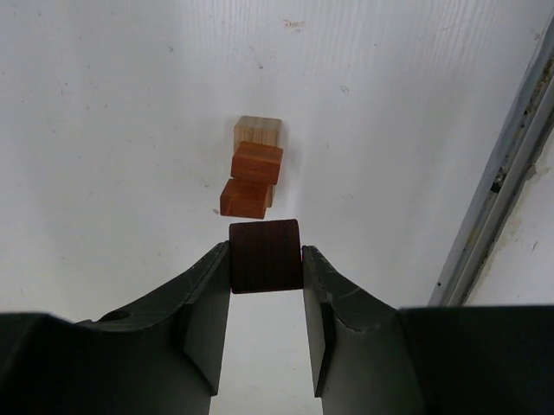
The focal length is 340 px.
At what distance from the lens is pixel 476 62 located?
0.22m

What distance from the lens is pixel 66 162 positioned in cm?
28.2

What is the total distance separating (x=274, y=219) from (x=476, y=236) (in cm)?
17.4

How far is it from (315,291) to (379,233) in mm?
215

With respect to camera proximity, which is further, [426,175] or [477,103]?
[426,175]

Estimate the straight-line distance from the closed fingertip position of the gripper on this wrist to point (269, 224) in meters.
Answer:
0.01

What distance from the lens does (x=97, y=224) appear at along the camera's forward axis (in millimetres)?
311

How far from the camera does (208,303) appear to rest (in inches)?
3.96

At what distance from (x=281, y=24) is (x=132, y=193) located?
0.596 ft

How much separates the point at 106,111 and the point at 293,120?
0.467ft

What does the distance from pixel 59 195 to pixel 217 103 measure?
0.566 feet

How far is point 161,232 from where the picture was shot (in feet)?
1.02

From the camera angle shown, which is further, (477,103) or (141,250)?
(141,250)

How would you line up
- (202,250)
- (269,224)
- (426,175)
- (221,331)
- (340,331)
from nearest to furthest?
(340,331), (221,331), (269,224), (426,175), (202,250)

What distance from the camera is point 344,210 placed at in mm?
285

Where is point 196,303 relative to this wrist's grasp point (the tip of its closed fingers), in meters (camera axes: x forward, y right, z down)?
(-0.063, -0.015, 0.007)

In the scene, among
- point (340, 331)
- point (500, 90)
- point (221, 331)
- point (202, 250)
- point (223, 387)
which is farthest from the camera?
point (223, 387)

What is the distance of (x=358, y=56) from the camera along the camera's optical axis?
225 millimetres

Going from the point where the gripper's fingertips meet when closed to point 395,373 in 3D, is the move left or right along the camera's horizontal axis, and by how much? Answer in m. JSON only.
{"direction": "right", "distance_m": 0.019}

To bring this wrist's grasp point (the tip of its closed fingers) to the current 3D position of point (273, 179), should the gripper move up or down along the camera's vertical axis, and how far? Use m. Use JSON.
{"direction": "up", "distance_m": 0.037}

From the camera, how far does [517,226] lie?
27.7 cm

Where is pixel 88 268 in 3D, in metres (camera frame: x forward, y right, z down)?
(0.340, -0.193, 0.057)

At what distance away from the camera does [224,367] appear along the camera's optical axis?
1.320 feet

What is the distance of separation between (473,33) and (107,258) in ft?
1.16

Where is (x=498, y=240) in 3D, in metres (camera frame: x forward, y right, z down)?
(0.286, 0.186, 0.024)

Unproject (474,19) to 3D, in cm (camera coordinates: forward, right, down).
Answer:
(20.9, 12.2, -12.1)

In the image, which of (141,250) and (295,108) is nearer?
(295,108)
